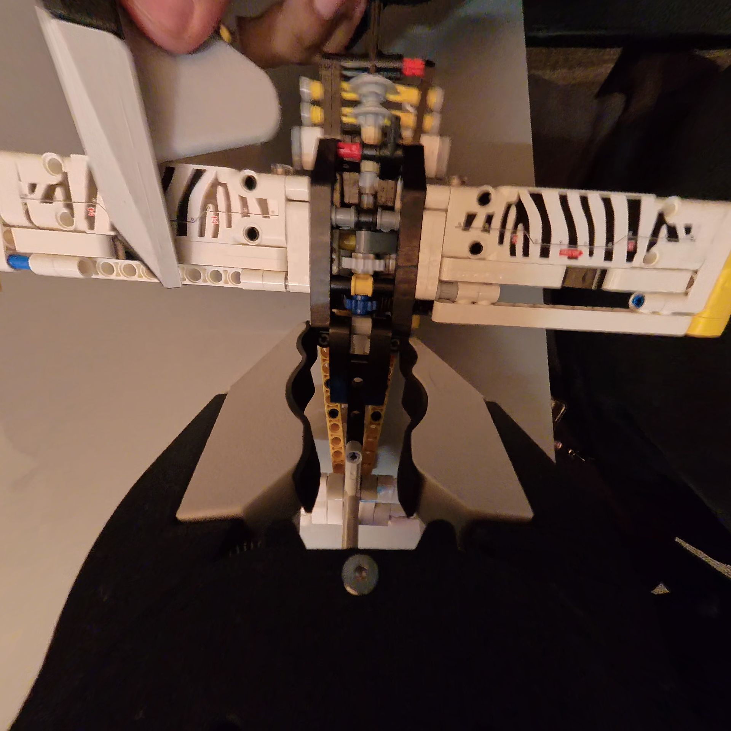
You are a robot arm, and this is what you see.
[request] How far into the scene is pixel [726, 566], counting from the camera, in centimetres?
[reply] Estimated at 25.0 centimetres.
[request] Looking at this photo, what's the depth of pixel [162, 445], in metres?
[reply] About 0.208 metres from the camera.
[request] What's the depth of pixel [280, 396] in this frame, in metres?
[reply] About 0.094 metres from the camera.
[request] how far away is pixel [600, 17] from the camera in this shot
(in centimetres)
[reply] Close to 24.6 centimetres.
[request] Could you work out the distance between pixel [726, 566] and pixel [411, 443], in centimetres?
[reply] Around 36.0 centimetres.
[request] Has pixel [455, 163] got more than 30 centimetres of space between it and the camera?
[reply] No
